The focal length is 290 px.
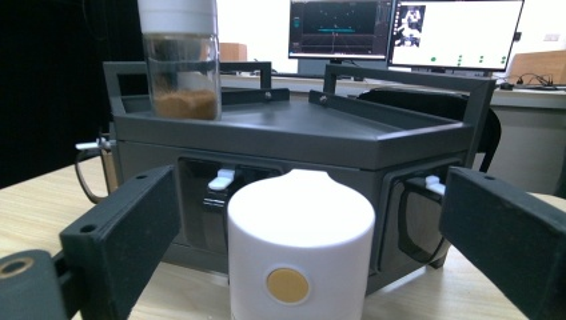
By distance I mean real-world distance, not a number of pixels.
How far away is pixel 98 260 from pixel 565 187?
1487 millimetres

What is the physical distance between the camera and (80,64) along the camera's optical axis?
4.563ft

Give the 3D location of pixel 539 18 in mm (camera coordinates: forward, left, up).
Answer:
(3107, -2764, 1526)

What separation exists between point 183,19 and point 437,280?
301 millimetres

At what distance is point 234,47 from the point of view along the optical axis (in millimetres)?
3877

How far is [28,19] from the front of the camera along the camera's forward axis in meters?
1.196

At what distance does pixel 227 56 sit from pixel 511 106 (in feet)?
10.981

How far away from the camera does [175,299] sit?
240mm

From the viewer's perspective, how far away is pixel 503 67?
1.509 meters

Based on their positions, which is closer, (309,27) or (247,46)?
(309,27)

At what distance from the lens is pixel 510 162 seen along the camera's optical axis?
1453 millimetres

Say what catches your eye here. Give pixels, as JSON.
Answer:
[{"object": "white cap", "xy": [301, 246]}]

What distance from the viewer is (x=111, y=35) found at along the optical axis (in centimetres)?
139.7

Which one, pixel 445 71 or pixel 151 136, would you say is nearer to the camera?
pixel 151 136

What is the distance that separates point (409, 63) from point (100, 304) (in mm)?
1876

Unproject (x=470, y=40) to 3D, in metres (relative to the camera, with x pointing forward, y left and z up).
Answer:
(1.528, -0.997, 0.633)

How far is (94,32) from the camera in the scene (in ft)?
4.486

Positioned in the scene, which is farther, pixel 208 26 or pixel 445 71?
pixel 445 71
